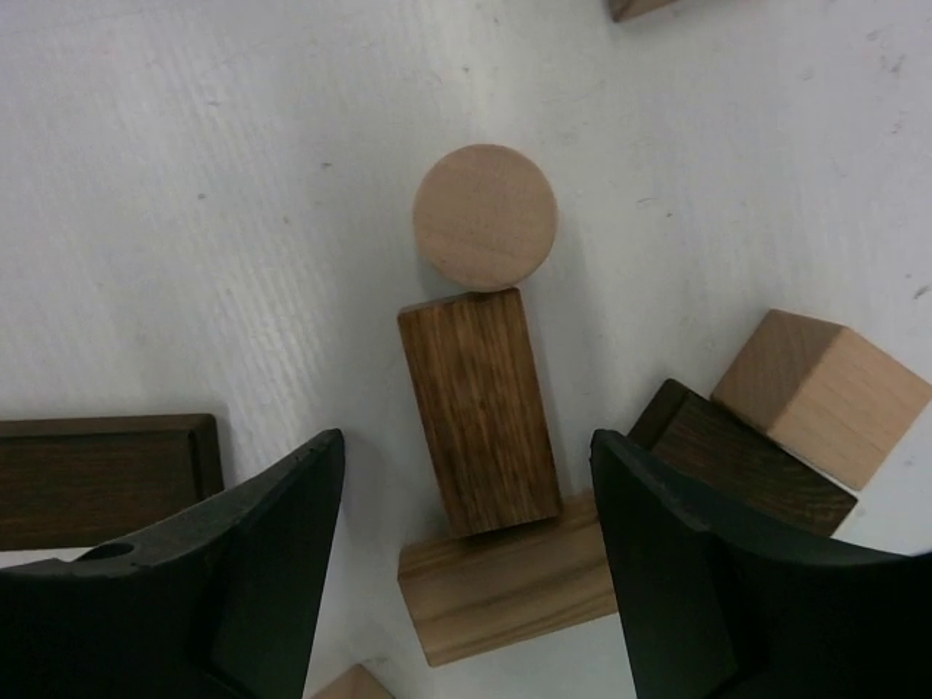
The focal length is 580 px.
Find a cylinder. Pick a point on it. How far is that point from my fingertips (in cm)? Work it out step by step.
Where the fingertips would meet: at (472, 427), depth ≈ 14.9 cm
Cylinder: at (484, 214), depth ≈ 11.5 cm
Ahead = object depth − fingertip depth = 11.5 − 14.9 = -3.4 cm
Right of the fingertips ≈ 0.3 cm
Down from the fingertips ≈ -4.7 cm
Distance = √(ahead² + right² + down²) = √((-3.4)² + 0.3² + (-4.7)²) = 5.8 cm
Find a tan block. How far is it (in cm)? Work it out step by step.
Pixel: (504, 589)
Edges: (494, 535), (526, 639)
Span in the image = √((526 − 494)² + (639 − 535)²) = 109 px
Actual span ≈ 3.0 cm
Depth = focal length × actual span ÷ span in the image = 580 × 3.0 ÷ 109 = 16.0 cm
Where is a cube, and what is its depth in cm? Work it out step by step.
Pixel: (822, 398)
Edges: (784, 449), (861, 338)
Span in the image = √((861 − 784)² + (449 − 338)²) = 135 px
Actual span ≈ 3.0 cm
Depth = focal length × actual span ÷ span in the image = 580 × 3.0 ÷ 135 = 12.9 cm
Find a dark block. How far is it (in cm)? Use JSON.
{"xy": [759, 466], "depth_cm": 14.8}
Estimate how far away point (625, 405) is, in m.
0.156
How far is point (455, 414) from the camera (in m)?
0.135
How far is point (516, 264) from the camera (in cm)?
11.8
